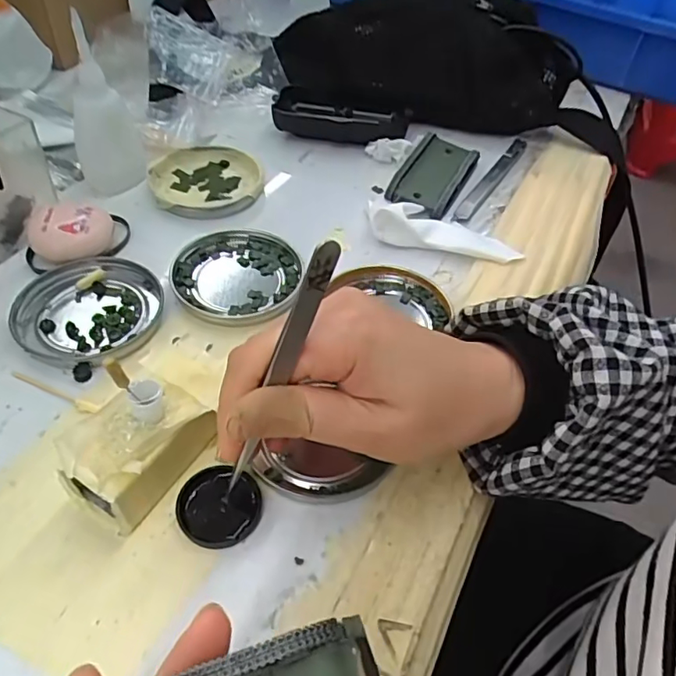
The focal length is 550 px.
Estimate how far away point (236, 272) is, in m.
0.34
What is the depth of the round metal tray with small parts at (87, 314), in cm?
31.4
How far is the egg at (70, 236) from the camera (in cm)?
34.0
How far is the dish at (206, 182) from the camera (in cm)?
40.3
